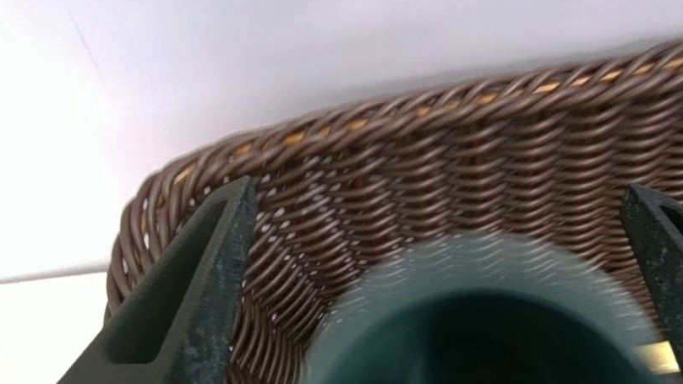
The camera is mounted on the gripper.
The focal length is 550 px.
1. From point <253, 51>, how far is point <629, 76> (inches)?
4.7
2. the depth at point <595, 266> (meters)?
0.222
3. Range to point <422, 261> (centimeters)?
21.1
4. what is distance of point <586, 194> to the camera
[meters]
0.200
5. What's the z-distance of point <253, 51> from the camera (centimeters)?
17.6
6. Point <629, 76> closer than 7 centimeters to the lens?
No.
